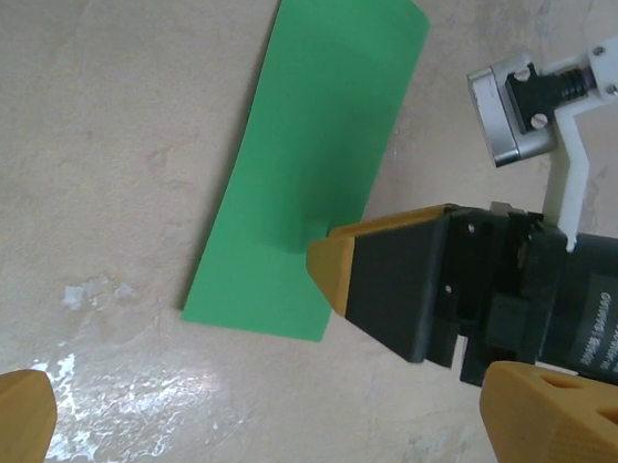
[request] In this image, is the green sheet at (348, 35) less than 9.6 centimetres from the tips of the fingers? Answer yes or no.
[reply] no
